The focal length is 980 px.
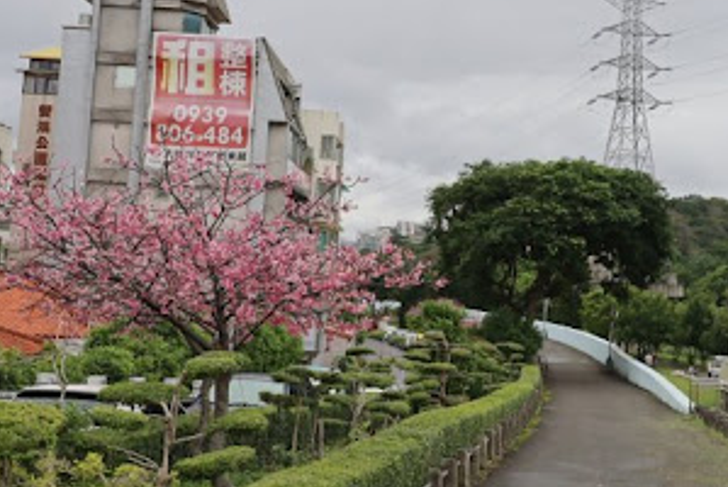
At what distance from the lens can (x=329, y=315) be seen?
18.5 meters

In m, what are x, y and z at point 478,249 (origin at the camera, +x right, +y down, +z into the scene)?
(4.88, 0.26, 41.46)

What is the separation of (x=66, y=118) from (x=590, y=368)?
26.8 metres

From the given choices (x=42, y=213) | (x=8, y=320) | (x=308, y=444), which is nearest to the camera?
(x=42, y=213)

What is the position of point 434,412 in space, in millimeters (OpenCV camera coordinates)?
(1227, 2849, 16851)

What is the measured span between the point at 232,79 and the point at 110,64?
4935 millimetres

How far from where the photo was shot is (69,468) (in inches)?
368

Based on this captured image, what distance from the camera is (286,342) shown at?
27.6 meters

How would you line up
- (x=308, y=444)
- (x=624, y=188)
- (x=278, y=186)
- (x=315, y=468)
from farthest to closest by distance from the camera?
(x=624, y=188)
(x=278, y=186)
(x=308, y=444)
(x=315, y=468)

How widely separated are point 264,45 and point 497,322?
15278mm

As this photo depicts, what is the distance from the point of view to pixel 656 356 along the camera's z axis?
70.6 metres

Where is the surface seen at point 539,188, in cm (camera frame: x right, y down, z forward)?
(755, -234, 4165)

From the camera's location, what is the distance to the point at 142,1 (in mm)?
37092

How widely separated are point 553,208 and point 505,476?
959 inches

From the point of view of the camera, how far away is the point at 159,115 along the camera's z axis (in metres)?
36.2

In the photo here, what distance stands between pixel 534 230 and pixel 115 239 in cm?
2838

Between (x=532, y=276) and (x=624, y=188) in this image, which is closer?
(x=624, y=188)

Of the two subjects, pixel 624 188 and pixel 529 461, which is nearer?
pixel 529 461

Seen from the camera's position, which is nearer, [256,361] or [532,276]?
[256,361]

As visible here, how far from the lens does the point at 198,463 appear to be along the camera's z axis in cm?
955

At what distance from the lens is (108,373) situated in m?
22.3

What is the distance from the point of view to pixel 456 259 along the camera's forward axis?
44337 millimetres

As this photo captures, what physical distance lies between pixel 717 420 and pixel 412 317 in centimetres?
1621
